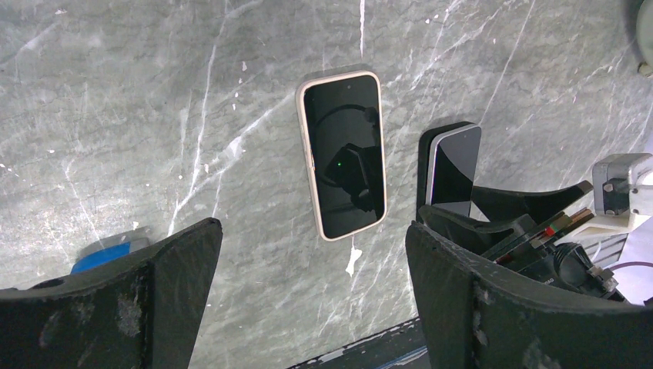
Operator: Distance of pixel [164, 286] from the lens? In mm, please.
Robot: 97 millimeters
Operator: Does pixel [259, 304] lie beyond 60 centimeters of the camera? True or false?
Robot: False
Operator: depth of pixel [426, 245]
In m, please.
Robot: 0.118 meters
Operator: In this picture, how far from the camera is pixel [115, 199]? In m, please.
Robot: 0.238 meters
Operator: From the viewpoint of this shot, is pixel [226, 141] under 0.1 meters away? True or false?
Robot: False
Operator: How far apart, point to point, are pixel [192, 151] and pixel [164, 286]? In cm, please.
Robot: 17.1 centimeters
